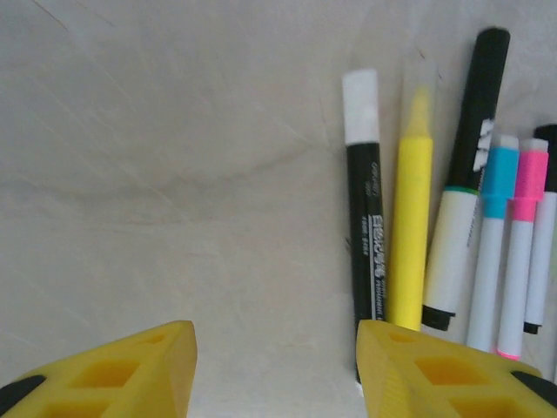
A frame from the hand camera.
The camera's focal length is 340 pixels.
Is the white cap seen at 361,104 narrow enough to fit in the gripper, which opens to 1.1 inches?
Yes.
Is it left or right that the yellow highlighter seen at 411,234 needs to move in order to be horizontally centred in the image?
left
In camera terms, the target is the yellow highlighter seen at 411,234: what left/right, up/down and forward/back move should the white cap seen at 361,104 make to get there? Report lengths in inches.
right: 0.8; down: 2.3; back: 0.2
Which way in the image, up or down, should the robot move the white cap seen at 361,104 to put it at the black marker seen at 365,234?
down
